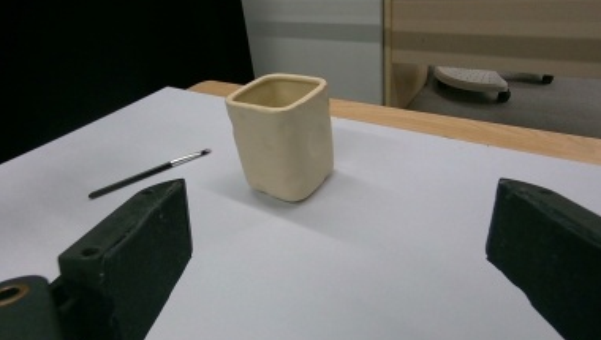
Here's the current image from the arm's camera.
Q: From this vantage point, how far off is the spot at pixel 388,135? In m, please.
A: It's 0.443 m away.
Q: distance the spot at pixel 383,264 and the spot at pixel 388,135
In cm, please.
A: Around 21.2 cm, point to point.
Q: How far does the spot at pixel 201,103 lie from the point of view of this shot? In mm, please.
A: The spot at pixel 201,103 sits about 614 mm away.
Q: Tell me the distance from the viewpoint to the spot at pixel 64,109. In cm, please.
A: Its depth is about 125.0 cm.
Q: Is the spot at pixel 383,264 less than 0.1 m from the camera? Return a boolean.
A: false
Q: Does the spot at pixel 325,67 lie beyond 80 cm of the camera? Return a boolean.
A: true
